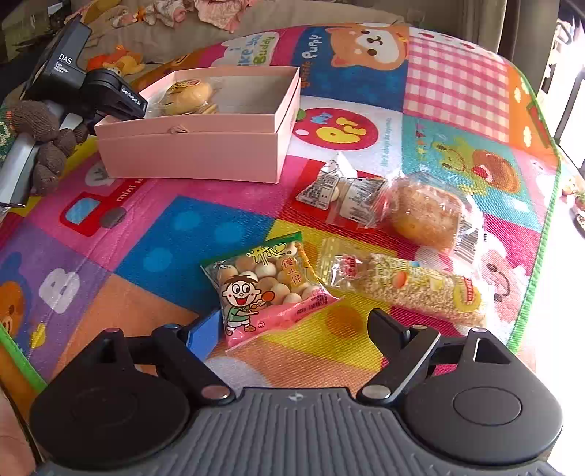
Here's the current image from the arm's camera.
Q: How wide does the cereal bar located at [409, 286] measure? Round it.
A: About 3 cm.
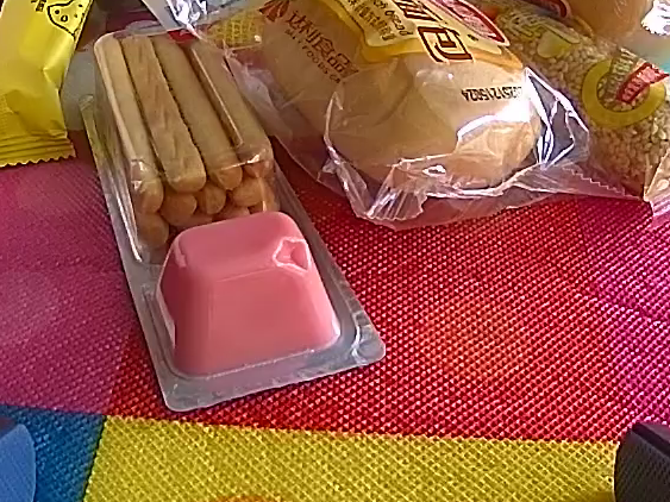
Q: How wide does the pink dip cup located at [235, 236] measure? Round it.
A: About 3 cm.
